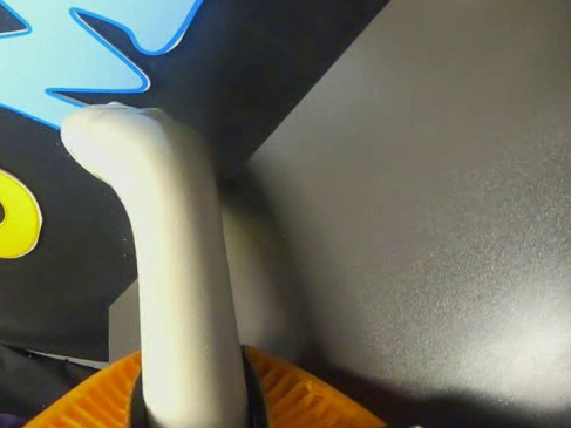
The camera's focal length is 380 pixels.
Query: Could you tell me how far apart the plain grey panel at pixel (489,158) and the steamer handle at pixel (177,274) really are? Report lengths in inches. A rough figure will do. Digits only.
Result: 4
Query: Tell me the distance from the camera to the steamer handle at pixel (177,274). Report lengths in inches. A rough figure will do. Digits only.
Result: 5
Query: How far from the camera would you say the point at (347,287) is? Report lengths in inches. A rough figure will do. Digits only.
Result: 6
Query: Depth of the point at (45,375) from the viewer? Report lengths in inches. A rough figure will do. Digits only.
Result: 37
